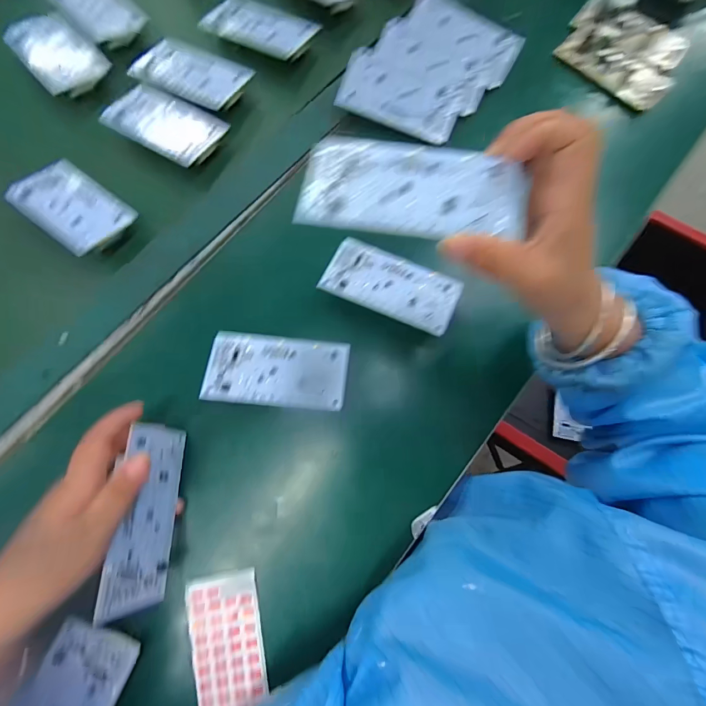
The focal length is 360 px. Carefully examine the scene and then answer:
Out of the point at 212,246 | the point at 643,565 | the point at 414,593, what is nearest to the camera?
the point at 643,565

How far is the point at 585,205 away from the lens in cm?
18.6

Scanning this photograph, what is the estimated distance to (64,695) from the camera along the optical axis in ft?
0.798

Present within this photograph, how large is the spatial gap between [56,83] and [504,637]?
0.586 metres

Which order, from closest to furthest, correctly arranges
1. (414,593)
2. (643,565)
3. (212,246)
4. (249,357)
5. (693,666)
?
(693,666) < (643,565) < (414,593) < (249,357) < (212,246)

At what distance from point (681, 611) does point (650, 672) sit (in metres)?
0.031

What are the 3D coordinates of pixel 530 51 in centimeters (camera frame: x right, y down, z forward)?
(19.6, -33.3, 40.1)

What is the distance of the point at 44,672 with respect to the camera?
0.242m

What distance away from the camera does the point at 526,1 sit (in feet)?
1.346

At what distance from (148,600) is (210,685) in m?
0.081

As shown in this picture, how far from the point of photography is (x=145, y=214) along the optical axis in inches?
13.92

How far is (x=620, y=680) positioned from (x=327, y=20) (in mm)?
574

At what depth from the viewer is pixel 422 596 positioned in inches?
7.78

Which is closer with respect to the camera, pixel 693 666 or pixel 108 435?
pixel 693 666

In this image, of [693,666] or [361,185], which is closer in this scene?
[693,666]

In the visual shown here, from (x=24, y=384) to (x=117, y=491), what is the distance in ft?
0.549

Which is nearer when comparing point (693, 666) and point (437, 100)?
point (693, 666)

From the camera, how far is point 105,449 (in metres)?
0.239

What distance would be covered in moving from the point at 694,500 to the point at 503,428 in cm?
26.6

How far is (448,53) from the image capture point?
0.378 meters

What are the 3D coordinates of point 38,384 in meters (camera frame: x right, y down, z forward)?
(-0.270, 0.027, 0.311)

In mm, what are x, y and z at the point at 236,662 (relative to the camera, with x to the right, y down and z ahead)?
(-86, 229, 268)

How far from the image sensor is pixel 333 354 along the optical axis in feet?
1.005
